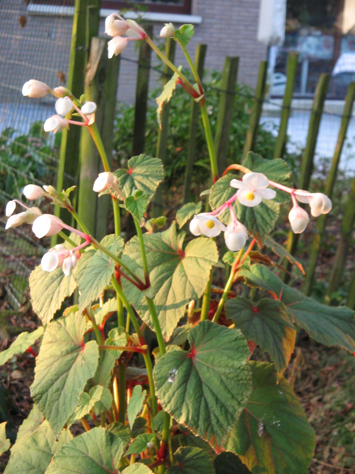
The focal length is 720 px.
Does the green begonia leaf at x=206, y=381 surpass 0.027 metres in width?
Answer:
yes
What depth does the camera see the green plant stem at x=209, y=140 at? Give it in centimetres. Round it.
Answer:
55 centimetres
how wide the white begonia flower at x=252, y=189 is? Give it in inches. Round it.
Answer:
1 inch
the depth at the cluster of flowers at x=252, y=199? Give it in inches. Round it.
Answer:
18 inches
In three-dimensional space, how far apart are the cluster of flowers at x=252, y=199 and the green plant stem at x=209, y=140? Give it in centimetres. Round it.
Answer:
11 centimetres
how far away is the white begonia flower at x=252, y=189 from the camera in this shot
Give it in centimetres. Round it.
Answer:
46 centimetres
